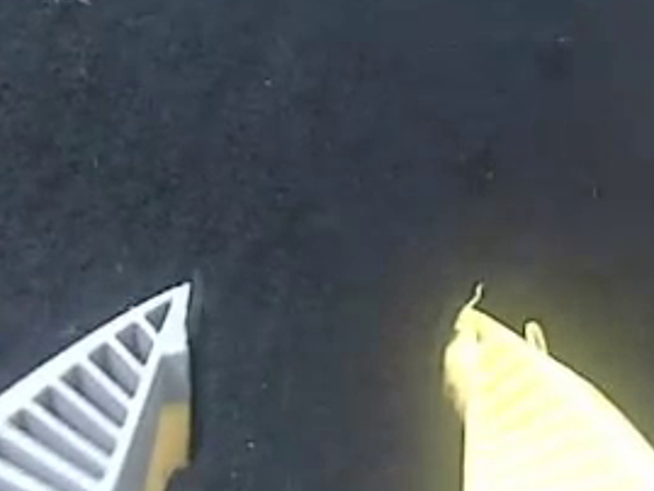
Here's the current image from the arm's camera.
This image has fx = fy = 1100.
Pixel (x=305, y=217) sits 26 centimetres from the camera.
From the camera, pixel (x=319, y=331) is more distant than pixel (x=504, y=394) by 13 centimetres.
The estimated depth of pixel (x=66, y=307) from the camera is 24 centimetres.
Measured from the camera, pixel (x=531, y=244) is 27 centimetres away.
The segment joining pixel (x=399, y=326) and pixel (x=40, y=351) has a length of 8 centimetres.
